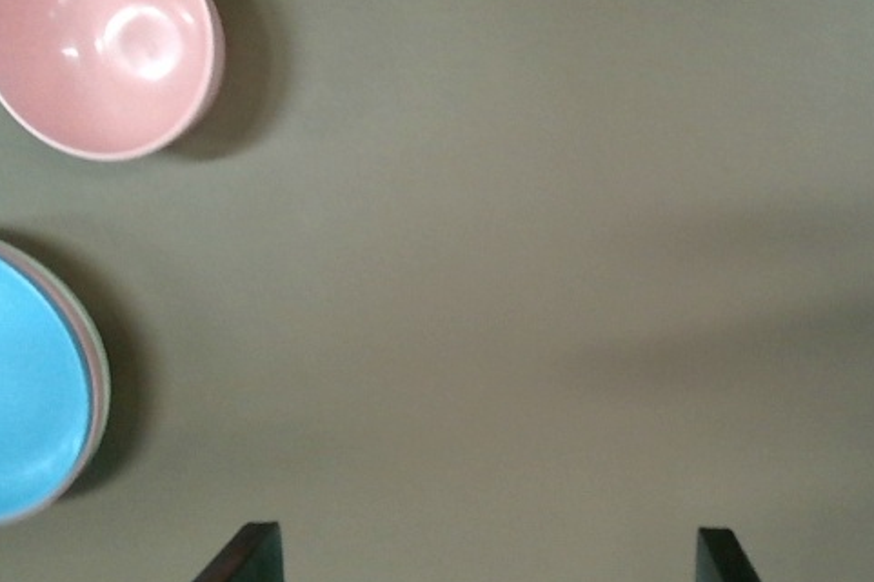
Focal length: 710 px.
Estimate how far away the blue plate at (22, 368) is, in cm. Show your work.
Physical size ≈ 15.8 cm
Opposite edges: (25, 277), (25, 515)
Apparent size = 515 − 277 = 238 px
Distance from the camera = focal length × physical size ÷ apparent size = 710 × 15.8 ÷ 238 = 47.1 cm
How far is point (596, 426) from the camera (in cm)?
48.6
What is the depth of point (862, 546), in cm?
50.2
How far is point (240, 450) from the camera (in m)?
0.496
